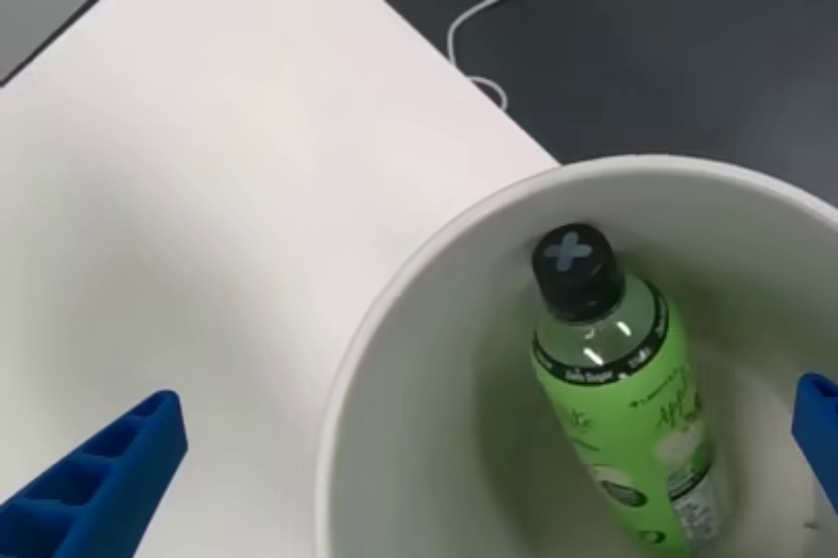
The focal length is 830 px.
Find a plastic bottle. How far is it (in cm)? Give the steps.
Position in the image: (619, 391)
Edges: (560, 425), (690, 359)
Span in pixels = √((690 - 560)² + (425 - 359)²) = 146 px
True span ≈ 5.9 cm
Distance = focal length · true span / span in pixels = 830 · 5.9 / 146 = 33.5 cm
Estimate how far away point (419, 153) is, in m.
0.557
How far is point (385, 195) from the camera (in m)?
0.552
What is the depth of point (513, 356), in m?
0.387
